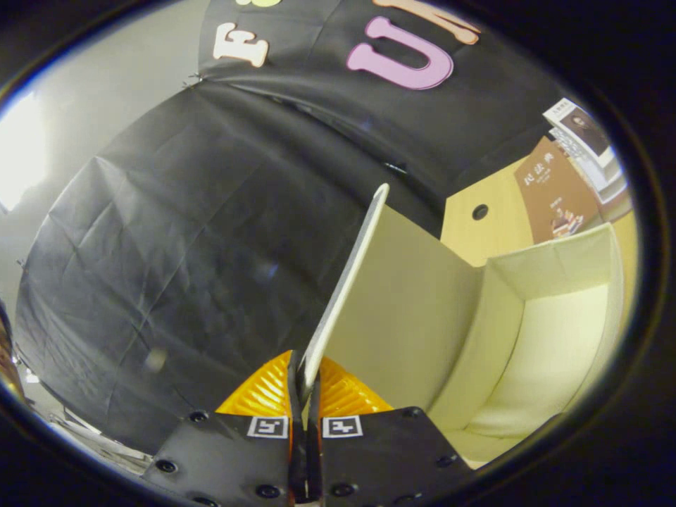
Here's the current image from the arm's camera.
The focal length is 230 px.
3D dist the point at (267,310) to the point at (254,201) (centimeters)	36
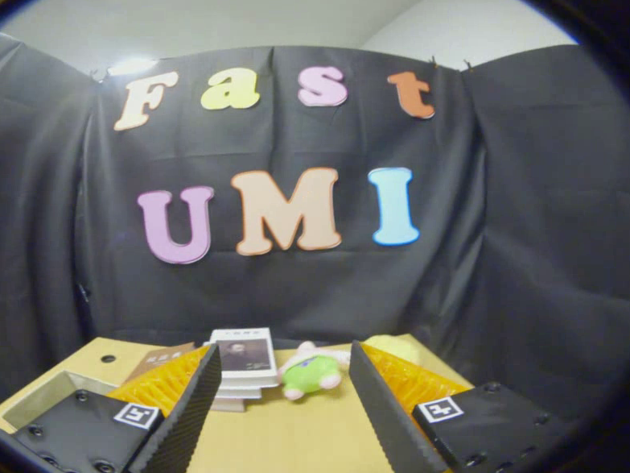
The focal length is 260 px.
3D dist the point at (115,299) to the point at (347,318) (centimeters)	91
